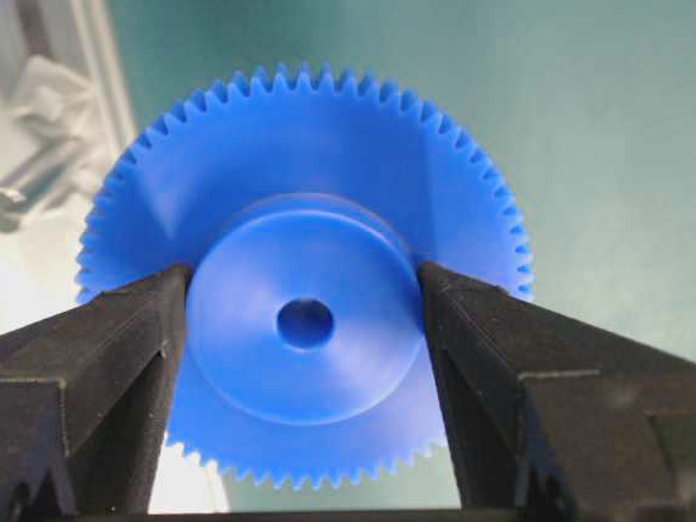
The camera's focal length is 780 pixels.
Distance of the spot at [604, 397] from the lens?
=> Around 3.7in
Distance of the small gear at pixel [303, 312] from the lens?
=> Around 6.4in
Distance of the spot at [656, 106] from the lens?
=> Around 10.5in
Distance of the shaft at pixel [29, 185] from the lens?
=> Around 9.6in
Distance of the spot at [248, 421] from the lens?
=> Around 6.6in
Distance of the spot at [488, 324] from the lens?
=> Around 4.8in
